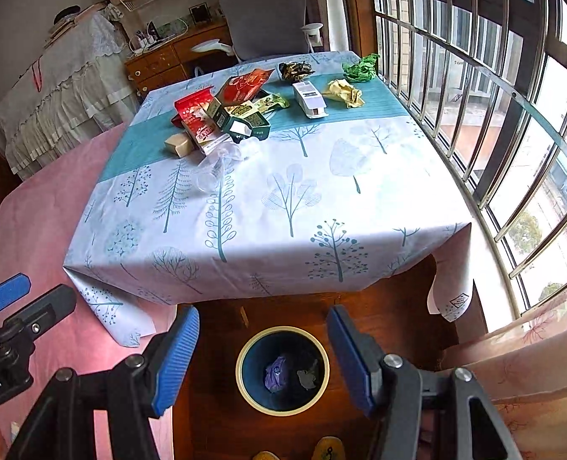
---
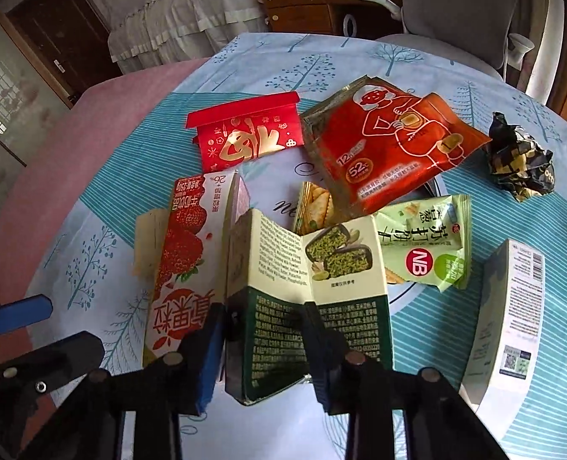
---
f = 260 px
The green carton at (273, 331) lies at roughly 10.5 cm from the camera.
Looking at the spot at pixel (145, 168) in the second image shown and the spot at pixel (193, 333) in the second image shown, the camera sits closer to the spot at pixel (193, 333) in the second image shown.
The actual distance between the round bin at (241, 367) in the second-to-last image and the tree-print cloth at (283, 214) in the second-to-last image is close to 48.3 cm.
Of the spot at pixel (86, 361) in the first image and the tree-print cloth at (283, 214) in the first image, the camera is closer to the tree-print cloth at (283, 214) in the first image.
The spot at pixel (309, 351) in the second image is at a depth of 9.1 cm.
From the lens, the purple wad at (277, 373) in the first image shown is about 74.5 cm away.
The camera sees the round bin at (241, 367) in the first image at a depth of 59.9 cm.
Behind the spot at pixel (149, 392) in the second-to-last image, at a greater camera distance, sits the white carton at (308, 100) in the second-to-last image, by 34.6 cm.
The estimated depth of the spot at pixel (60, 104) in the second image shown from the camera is 155.4 cm.
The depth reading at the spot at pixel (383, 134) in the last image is 16.4 cm.
